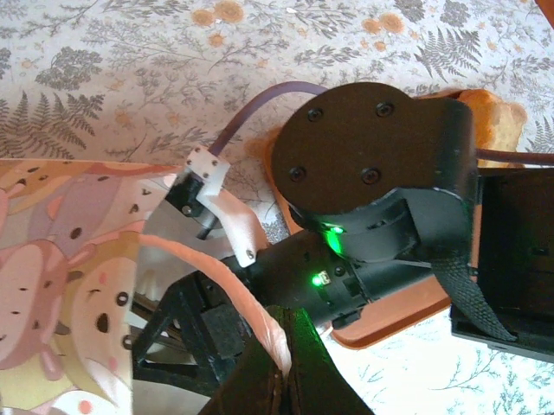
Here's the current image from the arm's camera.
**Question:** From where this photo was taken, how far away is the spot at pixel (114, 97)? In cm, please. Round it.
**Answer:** I'd say 40 cm.

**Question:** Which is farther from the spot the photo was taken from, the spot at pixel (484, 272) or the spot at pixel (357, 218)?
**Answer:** Farther: the spot at pixel (484, 272)

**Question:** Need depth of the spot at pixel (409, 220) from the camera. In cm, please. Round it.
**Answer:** Around 12 cm.

